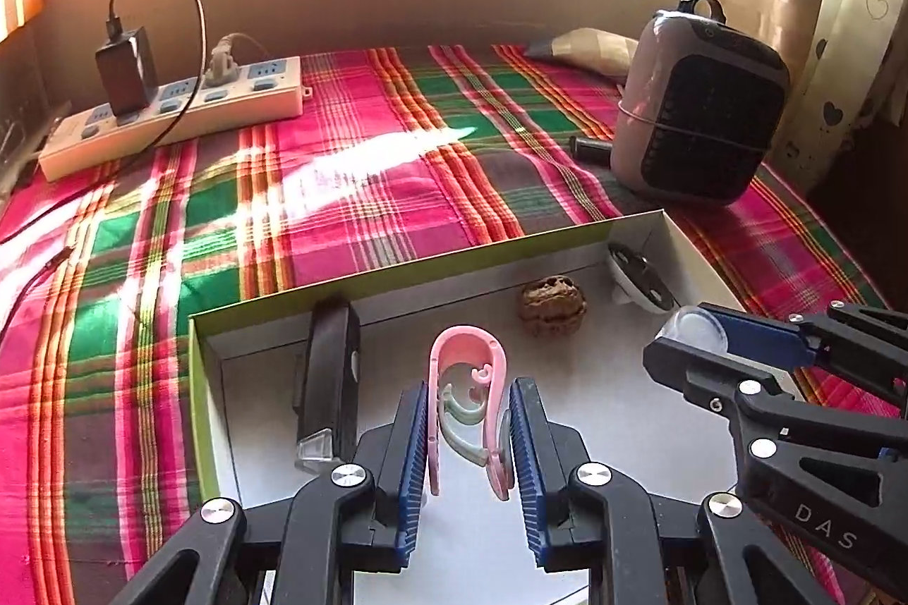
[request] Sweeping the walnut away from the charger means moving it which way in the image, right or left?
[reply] Right.
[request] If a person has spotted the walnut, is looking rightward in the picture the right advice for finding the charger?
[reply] No.
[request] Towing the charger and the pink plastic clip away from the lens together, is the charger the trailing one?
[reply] No.
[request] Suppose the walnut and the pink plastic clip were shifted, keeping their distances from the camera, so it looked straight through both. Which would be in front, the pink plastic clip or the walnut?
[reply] The pink plastic clip.
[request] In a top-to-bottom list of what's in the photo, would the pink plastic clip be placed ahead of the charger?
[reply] No.
